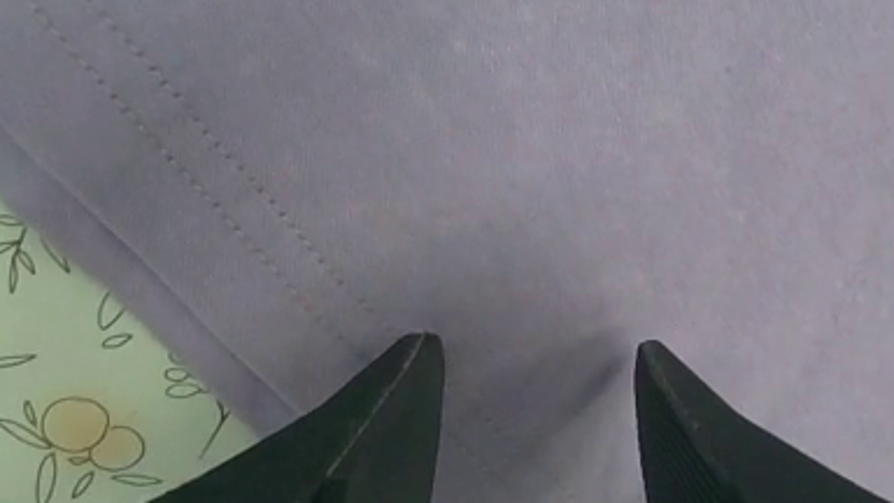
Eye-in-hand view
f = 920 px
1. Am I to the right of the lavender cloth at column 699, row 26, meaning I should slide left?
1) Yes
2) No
2
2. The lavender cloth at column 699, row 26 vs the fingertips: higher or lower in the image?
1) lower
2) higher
2
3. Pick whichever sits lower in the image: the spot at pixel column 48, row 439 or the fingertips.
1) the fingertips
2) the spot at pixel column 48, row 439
2
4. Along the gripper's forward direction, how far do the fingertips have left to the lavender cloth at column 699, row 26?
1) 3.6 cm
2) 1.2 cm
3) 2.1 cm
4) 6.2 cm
1
